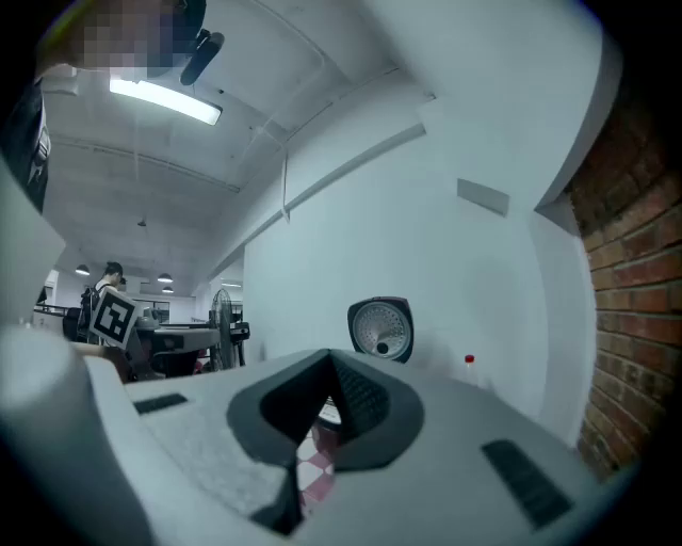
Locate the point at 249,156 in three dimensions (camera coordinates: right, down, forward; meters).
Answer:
(-1.233, -1.695, 1.889)

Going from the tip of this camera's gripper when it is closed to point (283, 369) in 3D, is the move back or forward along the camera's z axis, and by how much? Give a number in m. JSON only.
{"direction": "back", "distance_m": 0.029}

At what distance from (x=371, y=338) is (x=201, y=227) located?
493.9 cm

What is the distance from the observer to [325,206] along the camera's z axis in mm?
1131

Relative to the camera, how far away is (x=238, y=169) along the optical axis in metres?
2.10

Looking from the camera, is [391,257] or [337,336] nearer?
[391,257]

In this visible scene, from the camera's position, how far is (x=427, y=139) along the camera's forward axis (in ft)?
2.28

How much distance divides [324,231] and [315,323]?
630 millimetres

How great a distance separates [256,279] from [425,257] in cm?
164.0

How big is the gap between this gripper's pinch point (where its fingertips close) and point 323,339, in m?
0.96

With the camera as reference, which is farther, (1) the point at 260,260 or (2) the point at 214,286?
(2) the point at 214,286

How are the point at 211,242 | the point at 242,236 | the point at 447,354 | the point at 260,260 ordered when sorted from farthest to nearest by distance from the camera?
the point at 211,242 → the point at 242,236 → the point at 260,260 → the point at 447,354

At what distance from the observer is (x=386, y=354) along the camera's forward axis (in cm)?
56.8

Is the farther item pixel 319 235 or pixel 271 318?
pixel 271 318

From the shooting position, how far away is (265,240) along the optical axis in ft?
5.42

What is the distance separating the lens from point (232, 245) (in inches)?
89.65

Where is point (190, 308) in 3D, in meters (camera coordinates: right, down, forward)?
(-5.494, 1.386, 4.843)

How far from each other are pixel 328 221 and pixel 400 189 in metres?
0.51

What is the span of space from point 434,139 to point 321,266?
3.444 ft

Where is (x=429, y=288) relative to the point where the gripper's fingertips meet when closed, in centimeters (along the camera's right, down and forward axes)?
(43.0, 1.8, 54.5)

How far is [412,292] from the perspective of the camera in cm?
69.7

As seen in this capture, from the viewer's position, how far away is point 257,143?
1703mm

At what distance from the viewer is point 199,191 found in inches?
95.86

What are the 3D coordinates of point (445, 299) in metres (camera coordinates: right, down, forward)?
(0.475, 0.114, 0.602)

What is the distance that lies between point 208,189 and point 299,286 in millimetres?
3030

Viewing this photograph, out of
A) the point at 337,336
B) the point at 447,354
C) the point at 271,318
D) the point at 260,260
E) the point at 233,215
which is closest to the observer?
the point at 447,354

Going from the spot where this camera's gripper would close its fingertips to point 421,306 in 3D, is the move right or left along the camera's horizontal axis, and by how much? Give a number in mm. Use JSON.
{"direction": "right", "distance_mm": 397}
